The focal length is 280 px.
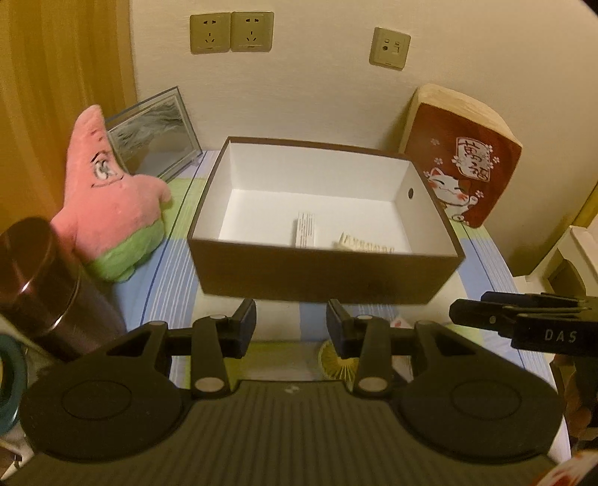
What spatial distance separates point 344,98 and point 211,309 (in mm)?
512

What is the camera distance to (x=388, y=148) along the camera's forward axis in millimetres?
664

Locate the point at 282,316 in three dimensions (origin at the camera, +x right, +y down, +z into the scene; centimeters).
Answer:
(-1.2, 10.6, 36.5)

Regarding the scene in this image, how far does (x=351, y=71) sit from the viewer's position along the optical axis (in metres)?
0.519

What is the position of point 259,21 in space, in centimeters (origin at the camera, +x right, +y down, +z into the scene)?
(-6.2, -42.6, 42.7)

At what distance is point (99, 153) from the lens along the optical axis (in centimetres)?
30.9

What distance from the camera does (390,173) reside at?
496 millimetres

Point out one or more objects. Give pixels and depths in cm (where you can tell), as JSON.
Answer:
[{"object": "small white carton", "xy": [307, 230], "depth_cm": 43.6}, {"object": "open brown box", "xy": [325, 275], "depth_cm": 32.6}, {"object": "dark tin", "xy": [37, 277]}, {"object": "cat cushion", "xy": [464, 164], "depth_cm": 45.0}, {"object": "pink star plush", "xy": [111, 202], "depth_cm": 29.9}]

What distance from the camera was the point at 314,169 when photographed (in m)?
0.497

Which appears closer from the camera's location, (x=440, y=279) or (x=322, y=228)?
(x=440, y=279)

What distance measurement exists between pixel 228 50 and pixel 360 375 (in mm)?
599

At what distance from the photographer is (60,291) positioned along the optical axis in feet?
0.606

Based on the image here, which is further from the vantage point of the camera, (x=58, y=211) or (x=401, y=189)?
(x=401, y=189)

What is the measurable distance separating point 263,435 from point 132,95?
2.153ft

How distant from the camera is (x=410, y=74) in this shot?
1.691ft

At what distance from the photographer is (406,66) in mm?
502

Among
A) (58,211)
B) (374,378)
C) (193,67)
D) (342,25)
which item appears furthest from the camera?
(193,67)

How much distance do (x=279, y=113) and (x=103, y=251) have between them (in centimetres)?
46.5
